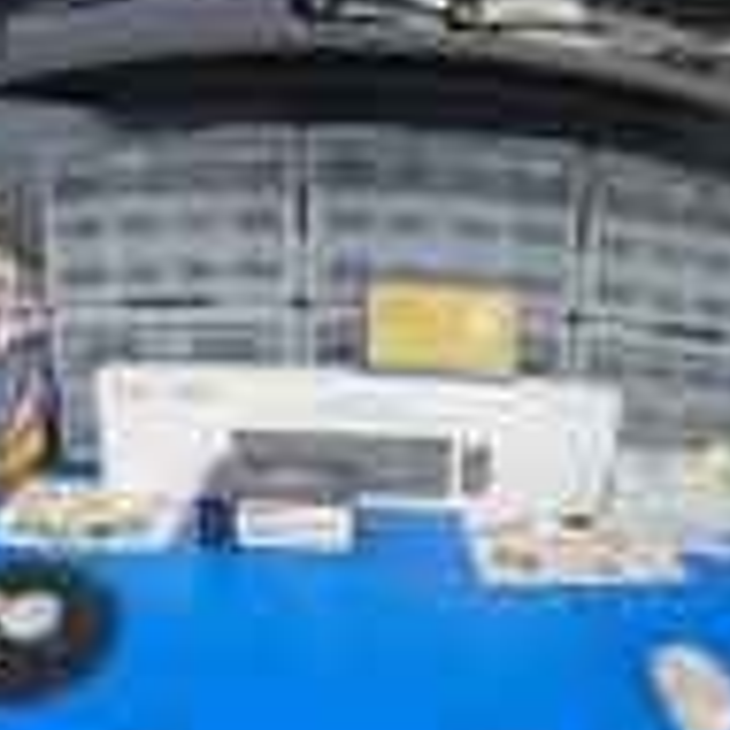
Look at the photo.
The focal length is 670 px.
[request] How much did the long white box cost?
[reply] Can't tell from the photo.
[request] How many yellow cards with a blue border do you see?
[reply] There is one yellow card with a blue border.
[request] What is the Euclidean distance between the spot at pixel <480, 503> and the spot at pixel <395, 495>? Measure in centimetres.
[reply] 8.9 centimetres.
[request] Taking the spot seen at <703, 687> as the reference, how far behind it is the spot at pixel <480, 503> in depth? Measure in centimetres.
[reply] 30.9 centimetres.
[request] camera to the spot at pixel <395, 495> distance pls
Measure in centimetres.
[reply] 68.4 centimetres.
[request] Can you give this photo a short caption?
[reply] Boxes and sticker sheets on a blue surface
